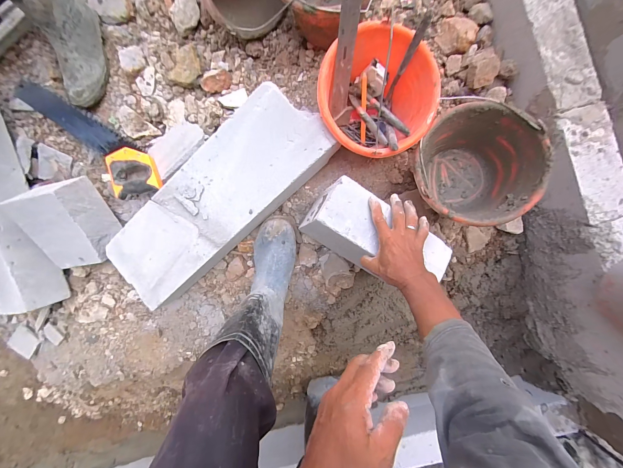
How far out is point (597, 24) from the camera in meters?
0.65

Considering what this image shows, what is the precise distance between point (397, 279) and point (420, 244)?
0.09 metres

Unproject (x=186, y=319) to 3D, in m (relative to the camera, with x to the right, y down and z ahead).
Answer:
(-0.358, 0.244, 0.771)

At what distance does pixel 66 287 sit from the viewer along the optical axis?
2.395 feet

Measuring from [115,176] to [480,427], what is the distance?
830 millimetres

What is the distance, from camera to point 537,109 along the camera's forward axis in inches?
23.14

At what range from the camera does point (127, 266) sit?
25.27 inches

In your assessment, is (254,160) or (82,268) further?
(82,268)

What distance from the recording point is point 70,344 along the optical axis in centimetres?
81.5

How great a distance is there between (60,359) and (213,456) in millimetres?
893

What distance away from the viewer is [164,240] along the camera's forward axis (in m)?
0.61

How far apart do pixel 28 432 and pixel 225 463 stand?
1.42 m

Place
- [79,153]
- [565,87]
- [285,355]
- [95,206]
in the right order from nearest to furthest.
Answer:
[565,87] < [95,206] < [79,153] < [285,355]

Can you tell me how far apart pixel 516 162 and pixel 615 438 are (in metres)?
0.72

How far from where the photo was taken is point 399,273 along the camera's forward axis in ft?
1.43

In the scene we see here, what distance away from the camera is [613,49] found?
635 millimetres

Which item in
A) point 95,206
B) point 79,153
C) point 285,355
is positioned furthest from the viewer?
point 285,355

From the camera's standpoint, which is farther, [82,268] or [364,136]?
[82,268]

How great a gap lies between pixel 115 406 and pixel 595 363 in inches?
58.81

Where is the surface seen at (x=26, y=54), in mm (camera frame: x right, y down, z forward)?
(-754, -476, 711)

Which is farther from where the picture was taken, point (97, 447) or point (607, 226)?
point (97, 447)

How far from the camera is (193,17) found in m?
0.67

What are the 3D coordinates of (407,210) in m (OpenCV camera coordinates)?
(0.175, -0.042, 0.489)
